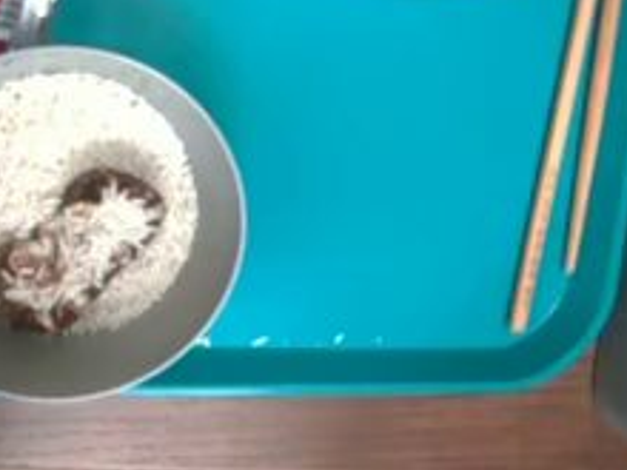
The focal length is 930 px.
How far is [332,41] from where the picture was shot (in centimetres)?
35.8

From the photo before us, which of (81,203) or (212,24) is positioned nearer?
(81,203)

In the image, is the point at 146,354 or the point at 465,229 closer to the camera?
the point at 146,354

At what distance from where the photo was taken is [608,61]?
38.5 centimetres

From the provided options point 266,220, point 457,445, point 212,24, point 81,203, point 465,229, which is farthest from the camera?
point 457,445

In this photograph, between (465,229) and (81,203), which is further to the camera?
(465,229)

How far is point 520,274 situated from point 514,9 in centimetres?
11.2

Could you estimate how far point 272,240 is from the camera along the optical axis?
0.371 metres

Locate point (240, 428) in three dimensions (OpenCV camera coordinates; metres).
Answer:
(-0.030, 0.079, 0.389)

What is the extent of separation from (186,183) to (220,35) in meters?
0.060

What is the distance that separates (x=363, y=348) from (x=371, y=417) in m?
0.033

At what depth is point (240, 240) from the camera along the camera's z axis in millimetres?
318

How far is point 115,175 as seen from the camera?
1.049 feet

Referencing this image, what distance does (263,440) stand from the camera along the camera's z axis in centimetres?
39.3

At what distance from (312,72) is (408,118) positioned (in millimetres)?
45

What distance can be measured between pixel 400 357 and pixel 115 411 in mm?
118

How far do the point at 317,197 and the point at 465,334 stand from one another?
92mm

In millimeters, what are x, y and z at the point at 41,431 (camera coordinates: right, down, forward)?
(-106, 76, 367)

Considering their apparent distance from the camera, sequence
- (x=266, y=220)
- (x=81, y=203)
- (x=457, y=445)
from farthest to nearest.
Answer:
(x=457, y=445) > (x=266, y=220) > (x=81, y=203)

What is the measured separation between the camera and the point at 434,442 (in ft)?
1.364

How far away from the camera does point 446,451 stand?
0.418 meters

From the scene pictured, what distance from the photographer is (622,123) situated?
388mm

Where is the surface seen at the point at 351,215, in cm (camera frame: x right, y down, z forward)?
(1.6, -0.9, 37.8)
